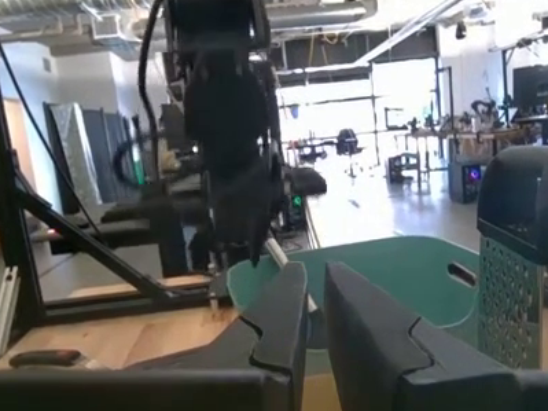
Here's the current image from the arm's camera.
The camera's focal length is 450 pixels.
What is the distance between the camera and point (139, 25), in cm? 507.7 centimeters
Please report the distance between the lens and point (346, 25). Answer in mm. 5391 millimeters
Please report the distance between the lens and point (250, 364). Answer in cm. 5.9 centimeters
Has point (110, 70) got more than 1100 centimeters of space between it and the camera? No
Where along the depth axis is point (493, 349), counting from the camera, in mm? 381 millimeters
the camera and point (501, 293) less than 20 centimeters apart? No
